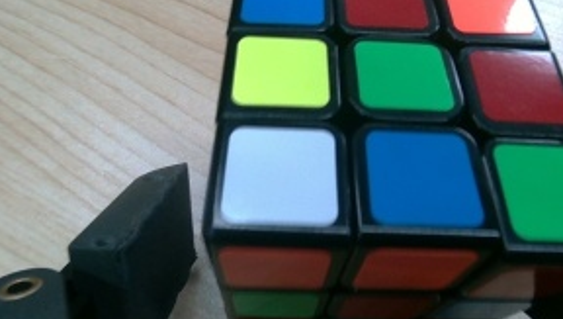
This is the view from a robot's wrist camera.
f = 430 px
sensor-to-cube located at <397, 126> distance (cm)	5.7
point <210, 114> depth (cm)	13.5
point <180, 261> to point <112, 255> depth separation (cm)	2.5
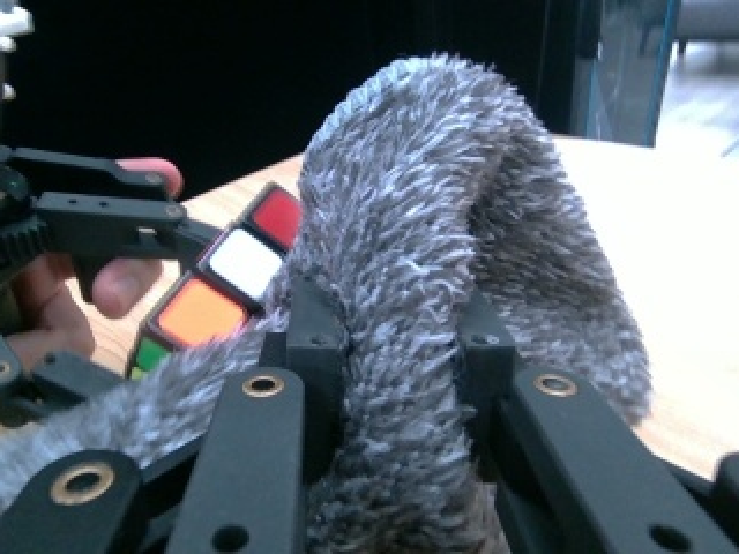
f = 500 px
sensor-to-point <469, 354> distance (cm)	7.5
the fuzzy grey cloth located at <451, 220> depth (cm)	8.5
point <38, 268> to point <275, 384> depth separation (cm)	11.9
